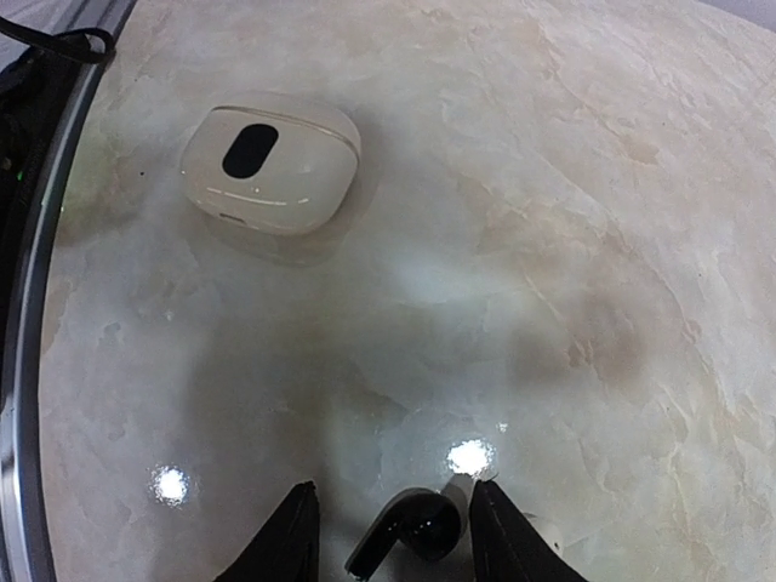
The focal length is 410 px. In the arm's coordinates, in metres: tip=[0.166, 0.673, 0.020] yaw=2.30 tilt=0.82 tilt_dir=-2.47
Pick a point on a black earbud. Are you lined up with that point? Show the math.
Black earbud: pixel (421, 518)
Where the gripper would land if lowered straight down: (394, 501)
Gap right in the picture ≈ 0.006 m
Gap up in the picture ≈ -0.004 m
Picture right, in the arm's axes = (cos(yaw), sin(yaw)) = (cos(2.30), sin(2.30)) = (-0.666, 0.746)
Picture up, in the arm's axes = (-sin(yaw), cos(yaw)) = (-0.746, -0.666)
Move = gap right · picture right + gap up · picture up = 0.006 · (-0.666, 0.746) + (-0.004) · (-0.746, -0.666) = (-0.001, 0.007) m
Target = tip + move = (0.166, 0.673) + (-0.001, 0.007) = (0.165, 0.680) m
Distance to move = √((-0.001)² + 0.007²) = 0.007 m
Lined up (within 0.02 m)? 0.007 < 0.02, so yes
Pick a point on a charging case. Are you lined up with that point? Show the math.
Charging case: pixel (268, 166)
Where the gripper would land if lowered straight down: (394, 501)
Gap right in the picture ≈ -0.033 m
Gap up in the picture ≈ 0.085 m
Picture right, in the arm's axes = (cos(yaw), sin(yaw)) = (cos(2.30), sin(2.30)) = (-0.666, 0.746)
Picture up, in the arm's axes = (-sin(yaw), cos(yaw)) = (-0.746, -0.666)
Move = gap right · picture right + gap up · picture up = -0.033 · (-0.666, 0.746) + 0.085 · (-0.746, -0.666) = (-0.041, -0.081) m
Target = tip + move = (0.166, 0.673) + (-0.041, -0.081) = (0.125, 0.592) m
Distance to move = √((-0.041)² + (-0.081)²) = 0.091 m
Lined up (within 0.02 m)? 0.091 ≥ 0.02, so no
